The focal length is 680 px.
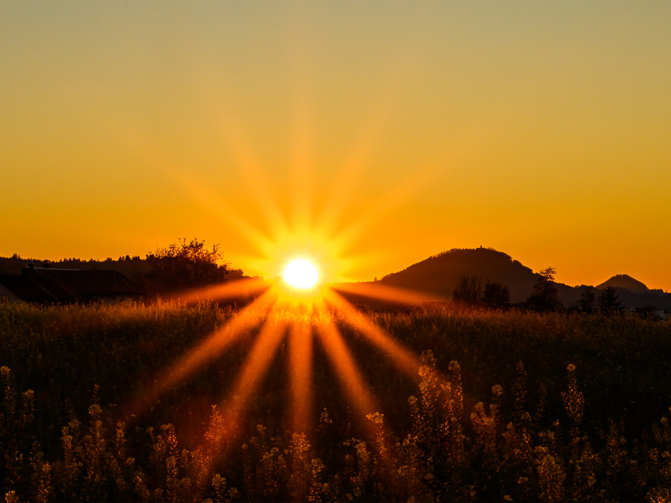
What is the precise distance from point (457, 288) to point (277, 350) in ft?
205

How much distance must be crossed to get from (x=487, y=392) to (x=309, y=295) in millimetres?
35245

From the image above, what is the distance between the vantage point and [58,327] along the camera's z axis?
20235 mm

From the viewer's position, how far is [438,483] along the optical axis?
5394 mm

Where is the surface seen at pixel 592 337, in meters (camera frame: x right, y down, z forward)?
(7.85, 2.63, 20.25)

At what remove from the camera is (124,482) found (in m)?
6.87

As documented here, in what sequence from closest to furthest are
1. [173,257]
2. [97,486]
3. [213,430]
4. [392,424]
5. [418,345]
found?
[97,486] → [213,430] → [392,424] → [418,345] → [173,257]

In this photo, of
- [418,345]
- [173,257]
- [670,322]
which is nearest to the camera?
[418,345]

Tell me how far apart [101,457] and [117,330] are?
12.7 meters

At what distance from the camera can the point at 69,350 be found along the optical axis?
18.0 m

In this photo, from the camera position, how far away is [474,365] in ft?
56.6

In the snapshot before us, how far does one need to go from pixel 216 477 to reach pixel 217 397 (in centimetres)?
933

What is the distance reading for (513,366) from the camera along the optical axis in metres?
17.2

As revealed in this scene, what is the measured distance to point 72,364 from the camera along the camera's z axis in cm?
1698

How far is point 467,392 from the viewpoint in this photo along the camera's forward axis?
15.6 metres

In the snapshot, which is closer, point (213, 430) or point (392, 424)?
point (213, 430)

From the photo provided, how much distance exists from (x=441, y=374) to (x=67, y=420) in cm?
818

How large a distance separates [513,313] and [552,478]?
2109 cm

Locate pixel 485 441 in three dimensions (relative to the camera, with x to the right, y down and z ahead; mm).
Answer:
(1449, 1836, 6458)

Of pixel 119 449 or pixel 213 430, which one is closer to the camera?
pixel 119 449

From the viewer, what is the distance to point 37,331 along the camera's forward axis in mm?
19966

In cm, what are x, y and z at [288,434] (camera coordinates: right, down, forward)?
(-83, 325, 1212)

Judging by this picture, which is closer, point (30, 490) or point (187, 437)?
point (30, 490)
